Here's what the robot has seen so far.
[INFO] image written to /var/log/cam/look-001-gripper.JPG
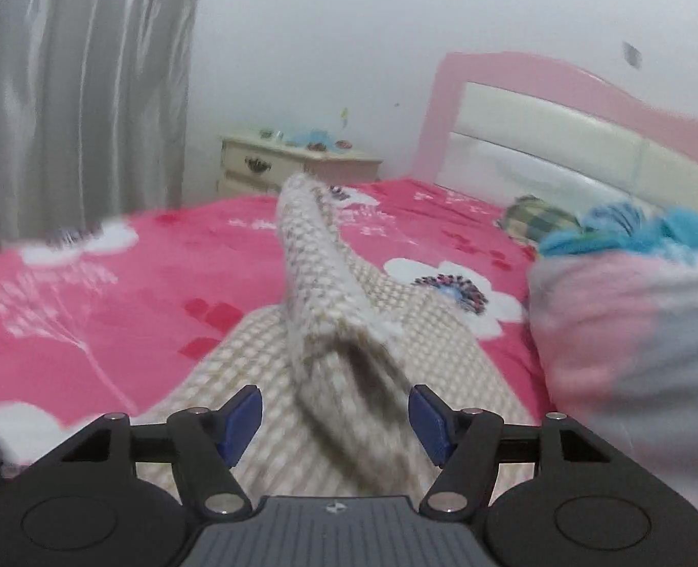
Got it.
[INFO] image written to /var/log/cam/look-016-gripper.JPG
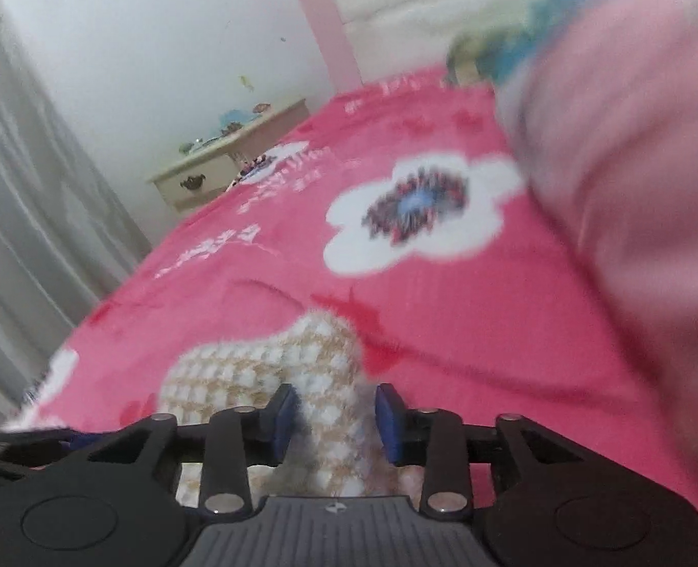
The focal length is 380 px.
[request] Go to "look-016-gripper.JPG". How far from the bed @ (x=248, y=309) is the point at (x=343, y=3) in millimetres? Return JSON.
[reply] {"answer_mm": 1010}
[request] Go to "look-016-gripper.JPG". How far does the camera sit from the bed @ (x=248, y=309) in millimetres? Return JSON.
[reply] {"answer_mm": 329}
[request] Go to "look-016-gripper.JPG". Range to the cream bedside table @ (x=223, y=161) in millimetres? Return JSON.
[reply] {"answer_mm": 1087}
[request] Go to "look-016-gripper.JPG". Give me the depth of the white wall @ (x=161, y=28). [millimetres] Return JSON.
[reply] {"answer_mm": 1105}
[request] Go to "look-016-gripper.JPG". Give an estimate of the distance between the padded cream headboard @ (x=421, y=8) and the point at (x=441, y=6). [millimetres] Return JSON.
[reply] {"answer_mm": 53}
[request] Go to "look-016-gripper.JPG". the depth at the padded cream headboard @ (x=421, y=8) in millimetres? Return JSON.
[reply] {"answer_mm": 792}
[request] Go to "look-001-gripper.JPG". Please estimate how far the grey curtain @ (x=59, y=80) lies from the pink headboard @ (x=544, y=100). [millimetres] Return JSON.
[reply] {"answer_mm": 1578}
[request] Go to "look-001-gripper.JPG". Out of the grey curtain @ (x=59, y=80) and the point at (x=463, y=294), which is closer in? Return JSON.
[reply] {"answer": "point at (x=463, y=294)"}
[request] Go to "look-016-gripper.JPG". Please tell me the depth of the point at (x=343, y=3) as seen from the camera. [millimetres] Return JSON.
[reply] {"answer_mm": 887}
